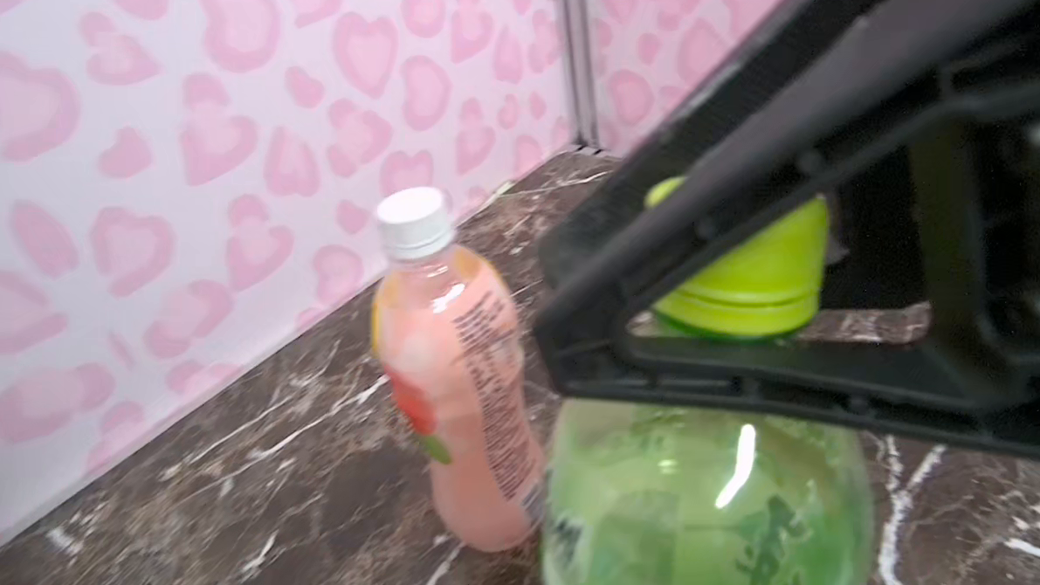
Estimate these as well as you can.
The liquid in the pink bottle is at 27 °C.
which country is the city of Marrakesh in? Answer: Marrakesh is in Morocco.
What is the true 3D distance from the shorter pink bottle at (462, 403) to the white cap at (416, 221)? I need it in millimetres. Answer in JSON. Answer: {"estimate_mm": 84}
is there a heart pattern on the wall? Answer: Yes, pink hearts
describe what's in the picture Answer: A black gripper is in front of a green bottle, with a pink drink bottle beside it on a dark marbled surface near a pink heart-patterned wall.
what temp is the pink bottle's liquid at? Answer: The liquid in the pink bottle is at 27 °C.
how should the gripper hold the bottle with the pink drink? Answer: Gently around the middle, without crushing it
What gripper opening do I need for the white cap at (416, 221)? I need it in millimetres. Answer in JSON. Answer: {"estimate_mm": 30}
